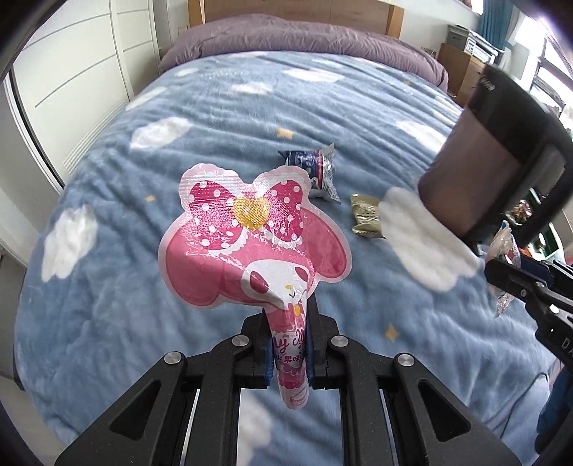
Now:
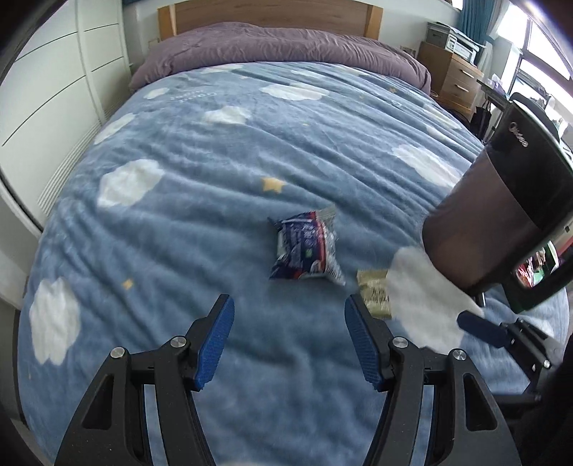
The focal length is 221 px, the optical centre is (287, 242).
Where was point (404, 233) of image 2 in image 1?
[399, 180]
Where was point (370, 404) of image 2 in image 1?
[360, 320]
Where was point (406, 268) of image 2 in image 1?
[399, 204]
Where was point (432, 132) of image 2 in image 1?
[438, 116]
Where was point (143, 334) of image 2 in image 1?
[153, 235]
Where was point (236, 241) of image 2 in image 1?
[249, 168]
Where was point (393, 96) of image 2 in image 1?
[405, 87]
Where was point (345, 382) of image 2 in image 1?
[336, 291]
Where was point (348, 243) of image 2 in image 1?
[346, 177]
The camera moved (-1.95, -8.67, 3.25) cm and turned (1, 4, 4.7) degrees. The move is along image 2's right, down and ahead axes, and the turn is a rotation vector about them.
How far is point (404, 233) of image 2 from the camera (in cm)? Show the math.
Same point in image 1: (399, 180)
Lens distortion: too large to triangulate
Depth ≈ 26.2 cm
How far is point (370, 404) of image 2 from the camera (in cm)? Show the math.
Same point in image 1: (360, 320)
Lens distortion: too large to triangulate
Depth ≈ 16.1 cm
